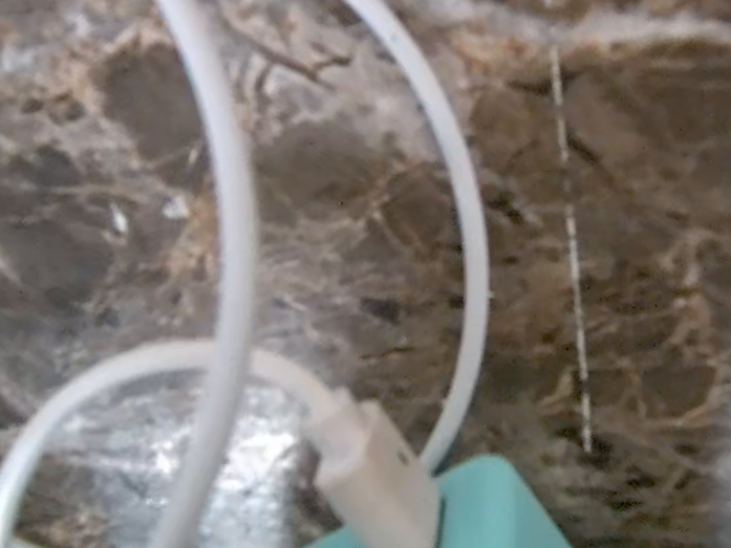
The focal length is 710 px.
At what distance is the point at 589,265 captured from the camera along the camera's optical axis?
0.275ft

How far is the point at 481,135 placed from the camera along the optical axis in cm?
8.2

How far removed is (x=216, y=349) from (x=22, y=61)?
0.041m

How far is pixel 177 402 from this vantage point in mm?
105

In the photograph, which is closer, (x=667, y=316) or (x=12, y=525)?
(x=667, y=316)

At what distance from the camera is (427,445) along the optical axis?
0.097 meters

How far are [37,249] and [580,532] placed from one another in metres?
0.083

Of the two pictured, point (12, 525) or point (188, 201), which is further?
point (12, 525)

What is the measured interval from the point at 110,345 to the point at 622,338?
0.230ft

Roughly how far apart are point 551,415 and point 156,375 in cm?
5.5

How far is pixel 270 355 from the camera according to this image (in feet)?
0.307

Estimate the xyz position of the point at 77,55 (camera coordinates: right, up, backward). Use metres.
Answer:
(-0.035, 0.025, -0.092)

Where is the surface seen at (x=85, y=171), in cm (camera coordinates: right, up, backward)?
(-3.5, 1.3, -9.7)

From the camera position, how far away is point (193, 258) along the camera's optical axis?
0.097 m

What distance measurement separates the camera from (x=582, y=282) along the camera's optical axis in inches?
3.34

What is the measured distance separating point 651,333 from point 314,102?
50 millimetres

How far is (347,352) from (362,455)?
0.020m

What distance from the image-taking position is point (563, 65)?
77 millimetres

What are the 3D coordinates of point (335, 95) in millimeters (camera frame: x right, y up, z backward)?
(-3, 20, -85)

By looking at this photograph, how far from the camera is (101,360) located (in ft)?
0.347
